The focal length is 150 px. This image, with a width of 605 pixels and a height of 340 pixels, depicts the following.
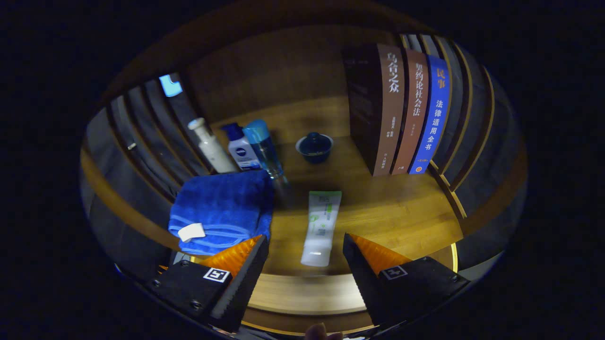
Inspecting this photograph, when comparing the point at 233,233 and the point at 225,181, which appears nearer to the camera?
the point at 233,233

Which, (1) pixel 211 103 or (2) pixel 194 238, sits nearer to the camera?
(2) pixel 194 238

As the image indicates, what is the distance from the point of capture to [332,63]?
0.23 meters

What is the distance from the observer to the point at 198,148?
1.042 ft

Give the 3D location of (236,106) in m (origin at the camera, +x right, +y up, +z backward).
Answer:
(-0.169, 0.194, -0.312)

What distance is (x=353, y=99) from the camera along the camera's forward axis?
0.27 metres

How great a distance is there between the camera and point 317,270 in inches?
6.96

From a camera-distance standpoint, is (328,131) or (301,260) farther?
(328,131)

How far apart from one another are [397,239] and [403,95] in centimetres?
23.4

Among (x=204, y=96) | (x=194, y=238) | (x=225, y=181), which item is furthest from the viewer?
(x=204, y=96)

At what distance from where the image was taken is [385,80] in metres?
0.14

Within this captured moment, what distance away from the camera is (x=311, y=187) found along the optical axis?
0.944 ft

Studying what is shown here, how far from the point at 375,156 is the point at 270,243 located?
0.24 m

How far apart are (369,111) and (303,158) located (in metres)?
0.19

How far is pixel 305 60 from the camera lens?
0.23 metres

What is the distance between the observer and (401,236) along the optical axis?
0.607ft

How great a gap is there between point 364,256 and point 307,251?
4.59 inches

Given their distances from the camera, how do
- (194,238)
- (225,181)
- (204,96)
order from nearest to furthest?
(194,238), (225,181), (204,96)

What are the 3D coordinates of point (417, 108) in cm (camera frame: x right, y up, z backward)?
(15.8, 11.1, -15.7)

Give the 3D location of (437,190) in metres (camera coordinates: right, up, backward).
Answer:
(0.256, -0.032, -0.220)

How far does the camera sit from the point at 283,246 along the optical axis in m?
0.21

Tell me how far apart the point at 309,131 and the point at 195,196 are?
31.0cm

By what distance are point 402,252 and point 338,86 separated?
377 millimetres
